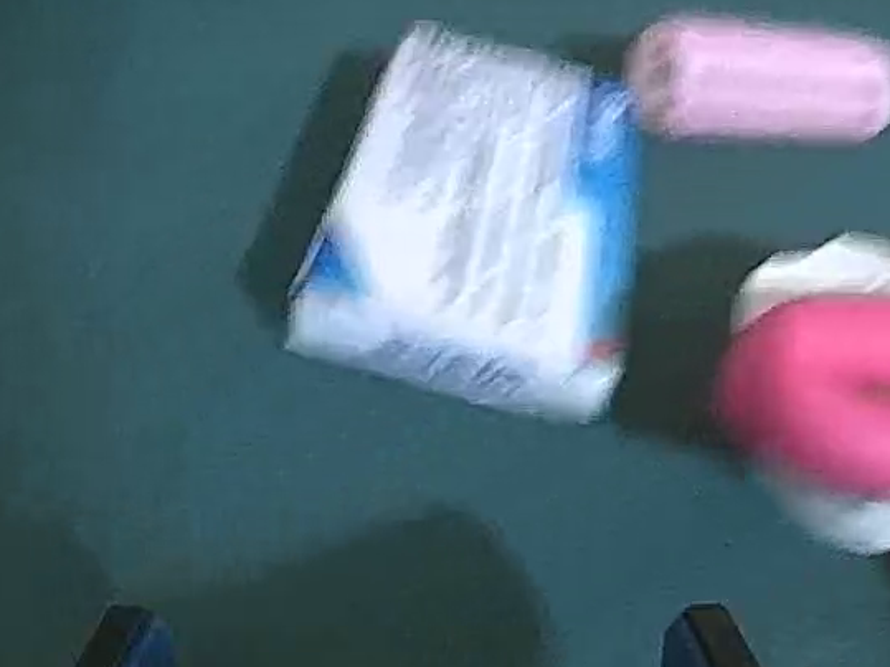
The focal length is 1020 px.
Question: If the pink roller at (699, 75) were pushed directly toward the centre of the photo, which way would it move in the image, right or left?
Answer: left

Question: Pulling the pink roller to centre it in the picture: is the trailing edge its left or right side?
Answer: right

